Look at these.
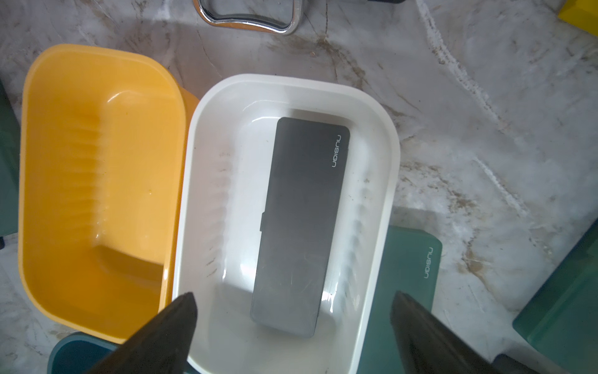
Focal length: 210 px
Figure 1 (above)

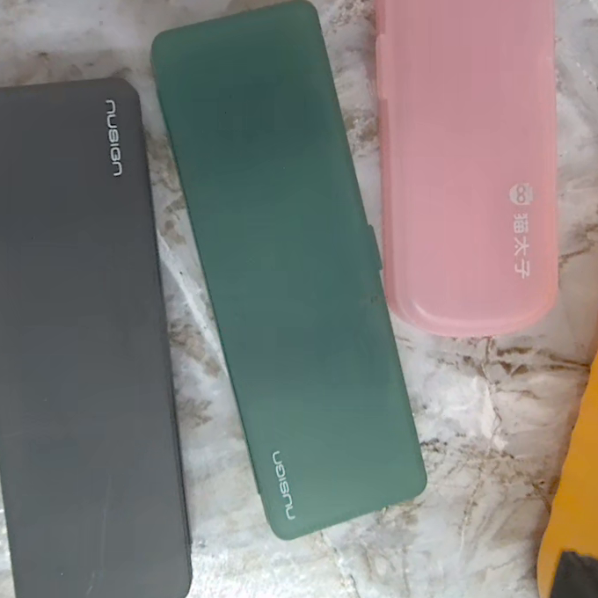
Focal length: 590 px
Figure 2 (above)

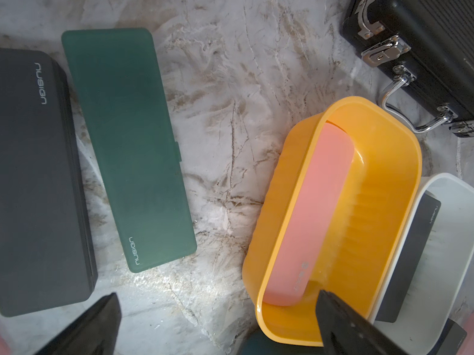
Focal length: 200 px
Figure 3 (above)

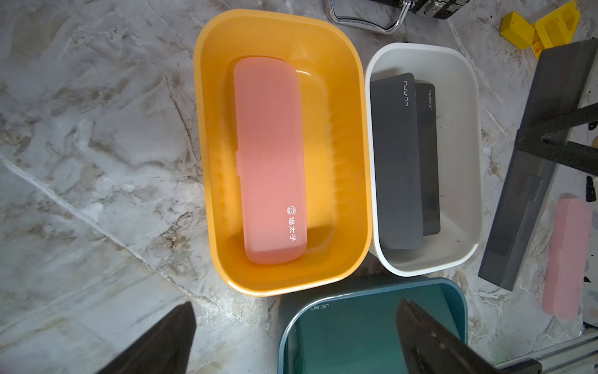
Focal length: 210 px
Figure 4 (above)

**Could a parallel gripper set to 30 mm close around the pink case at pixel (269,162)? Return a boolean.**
False

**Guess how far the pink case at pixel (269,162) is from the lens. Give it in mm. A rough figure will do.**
235

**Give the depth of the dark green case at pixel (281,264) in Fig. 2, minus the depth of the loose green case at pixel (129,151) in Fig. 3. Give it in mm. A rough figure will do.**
59

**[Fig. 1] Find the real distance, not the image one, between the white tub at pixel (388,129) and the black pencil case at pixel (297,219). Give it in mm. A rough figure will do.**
106

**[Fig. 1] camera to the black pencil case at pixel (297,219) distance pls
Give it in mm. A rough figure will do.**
200

